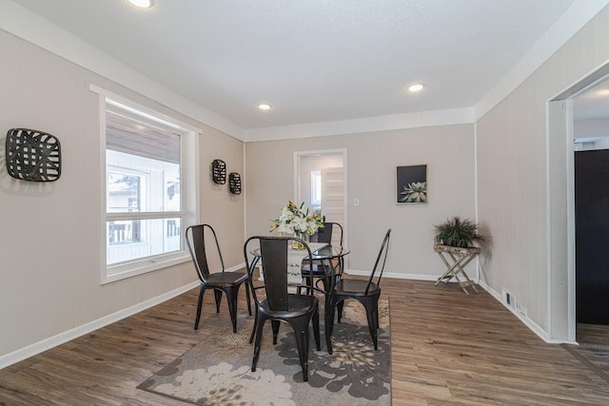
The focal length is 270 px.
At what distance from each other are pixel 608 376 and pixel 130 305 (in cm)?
391

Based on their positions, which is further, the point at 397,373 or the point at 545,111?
the point at 545,111

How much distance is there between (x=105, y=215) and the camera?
258cm

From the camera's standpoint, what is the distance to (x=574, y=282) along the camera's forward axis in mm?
2135

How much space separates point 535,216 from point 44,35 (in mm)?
4257

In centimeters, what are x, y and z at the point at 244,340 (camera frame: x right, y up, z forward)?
(-51, -116, 229)

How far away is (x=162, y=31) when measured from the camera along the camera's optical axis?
217cm

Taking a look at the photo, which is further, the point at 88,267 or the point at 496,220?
the point at 496,220

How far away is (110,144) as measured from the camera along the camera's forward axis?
2744 millimetres

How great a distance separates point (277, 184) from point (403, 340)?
3.25m

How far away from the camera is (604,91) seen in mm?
3029

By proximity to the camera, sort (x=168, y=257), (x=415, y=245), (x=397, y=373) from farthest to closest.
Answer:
1. (x=415, y=245)
2. (x=168, y=257)
3. (x=397, y=373)

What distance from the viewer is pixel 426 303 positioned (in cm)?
309

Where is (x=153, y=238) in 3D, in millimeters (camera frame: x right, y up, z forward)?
(-1822, -425, 3287)

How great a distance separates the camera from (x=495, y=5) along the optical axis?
1.89m

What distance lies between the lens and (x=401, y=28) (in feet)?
6.98

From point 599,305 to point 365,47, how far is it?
313 cm

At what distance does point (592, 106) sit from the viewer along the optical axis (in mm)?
3518

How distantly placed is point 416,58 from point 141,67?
2.71m

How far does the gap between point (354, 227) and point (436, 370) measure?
8.79 feet

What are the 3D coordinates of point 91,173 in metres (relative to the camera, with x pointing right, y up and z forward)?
(-1.92, 0.27, 2.46)

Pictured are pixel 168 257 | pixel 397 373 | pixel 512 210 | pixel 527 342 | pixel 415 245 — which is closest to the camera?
pixel 397 373

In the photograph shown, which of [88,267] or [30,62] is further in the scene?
[88,267]
